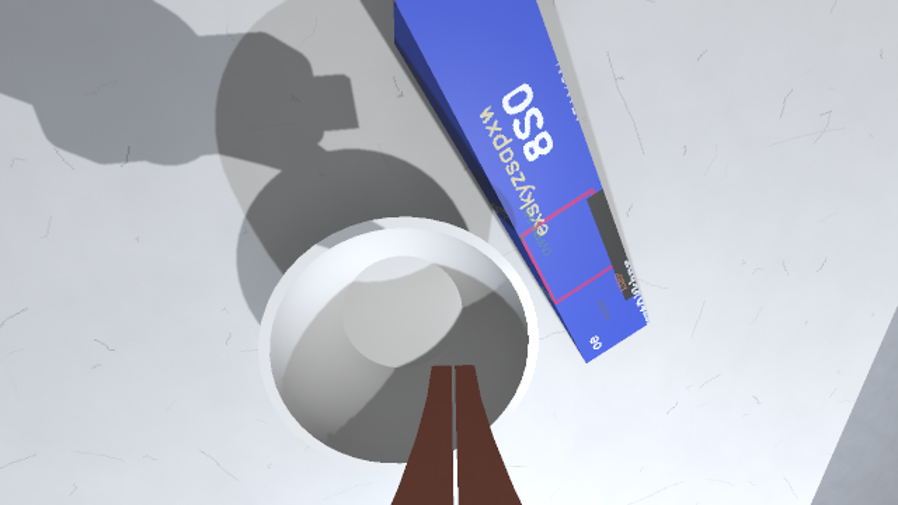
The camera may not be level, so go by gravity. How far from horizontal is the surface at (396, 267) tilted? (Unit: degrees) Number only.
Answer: 0
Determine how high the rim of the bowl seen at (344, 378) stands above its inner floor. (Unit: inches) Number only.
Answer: 2
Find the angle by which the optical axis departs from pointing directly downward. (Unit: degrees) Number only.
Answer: 15
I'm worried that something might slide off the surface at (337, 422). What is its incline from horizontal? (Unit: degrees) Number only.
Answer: 73
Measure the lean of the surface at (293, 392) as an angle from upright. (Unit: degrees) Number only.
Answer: 12
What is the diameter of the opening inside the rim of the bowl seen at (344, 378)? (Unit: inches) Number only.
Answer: 4
